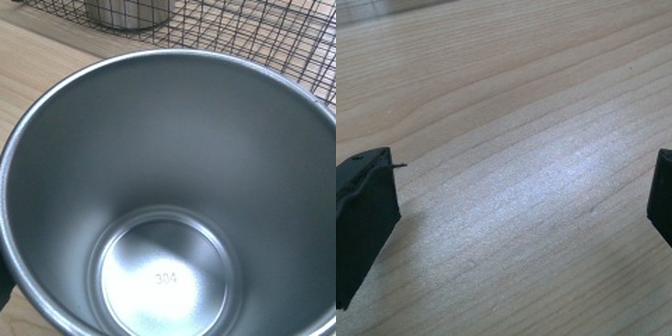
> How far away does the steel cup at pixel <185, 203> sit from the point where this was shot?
Looks like 120 mm.
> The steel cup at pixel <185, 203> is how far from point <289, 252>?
It comes to 43 mm.
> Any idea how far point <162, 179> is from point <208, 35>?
I get 214 mm.
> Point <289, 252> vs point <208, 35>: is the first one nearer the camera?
yes
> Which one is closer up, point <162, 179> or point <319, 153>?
Point <319, 153> is in front.
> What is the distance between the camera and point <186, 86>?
Roughly 92 mm from the viewpoint.
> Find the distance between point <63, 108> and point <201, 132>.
My estimate is 43 mm.
